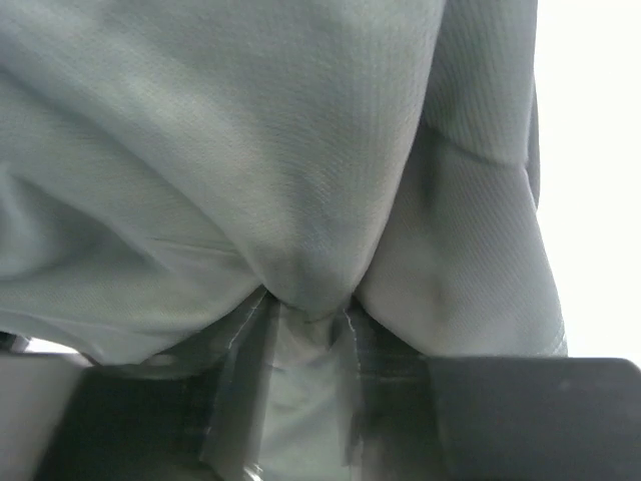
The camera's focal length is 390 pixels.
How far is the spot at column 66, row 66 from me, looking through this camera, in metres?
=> Approximately 0.085 m.
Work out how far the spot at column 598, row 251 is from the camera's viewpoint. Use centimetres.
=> Approximately 27.4 cm.
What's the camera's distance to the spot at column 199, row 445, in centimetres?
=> Approximately 6.1 cm.
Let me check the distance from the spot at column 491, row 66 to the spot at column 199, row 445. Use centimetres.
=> Approximately 8.9 cm.
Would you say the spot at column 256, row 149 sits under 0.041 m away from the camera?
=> No.
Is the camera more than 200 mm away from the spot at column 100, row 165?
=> No.
